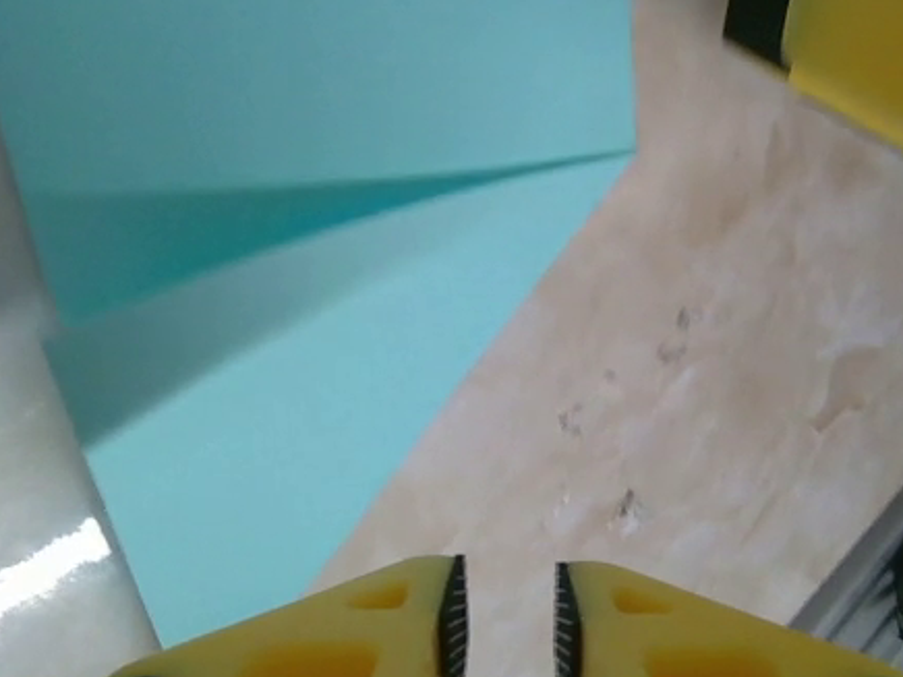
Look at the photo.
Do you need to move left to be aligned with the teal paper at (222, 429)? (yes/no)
Yes.

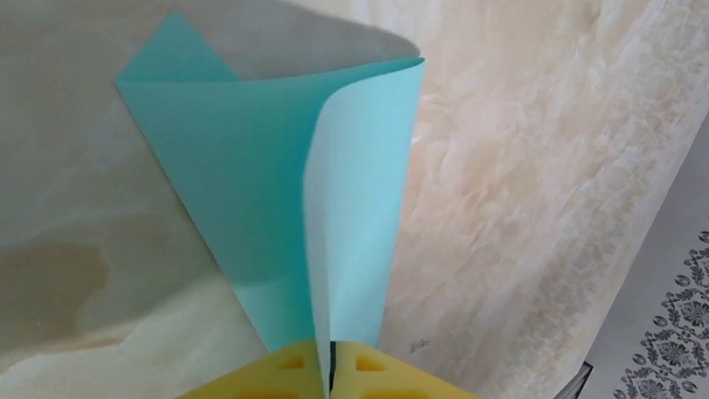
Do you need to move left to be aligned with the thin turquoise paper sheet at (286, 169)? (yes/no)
Yes.

